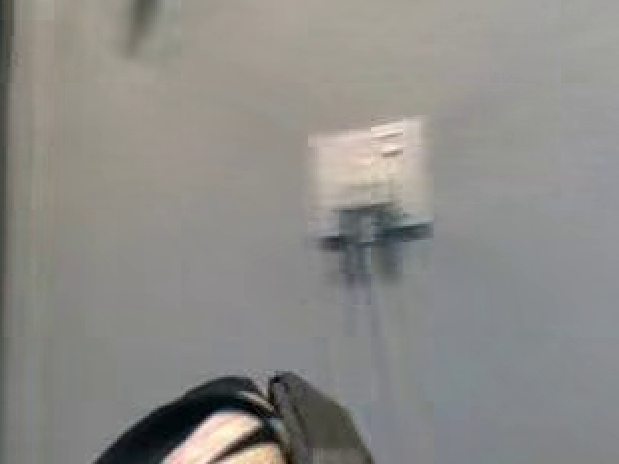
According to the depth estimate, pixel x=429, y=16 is 66.2 cm from the camera.
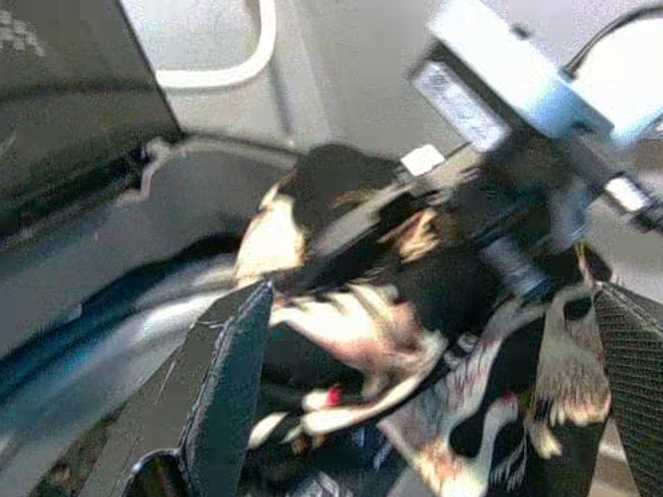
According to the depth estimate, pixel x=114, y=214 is 48.1 cm from the camera.
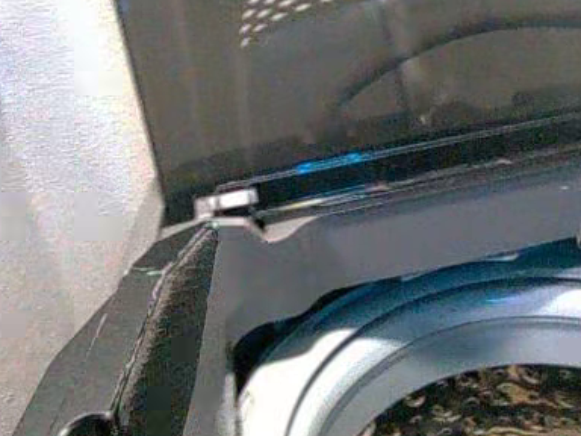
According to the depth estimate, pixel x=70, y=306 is 64.8 cm from the camera.
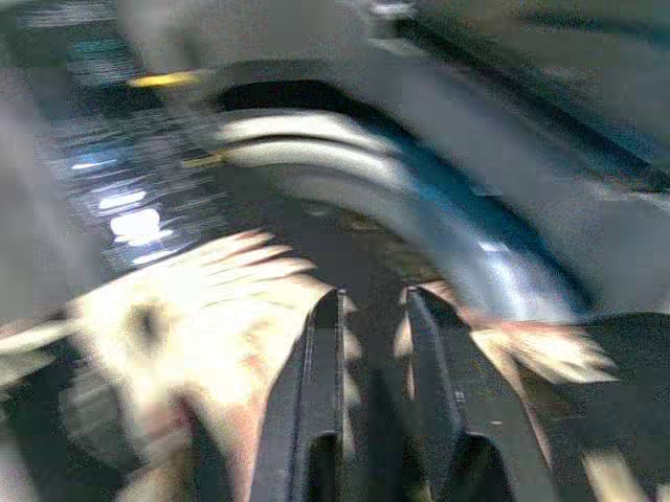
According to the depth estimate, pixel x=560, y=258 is 38.0 cm from the camera.
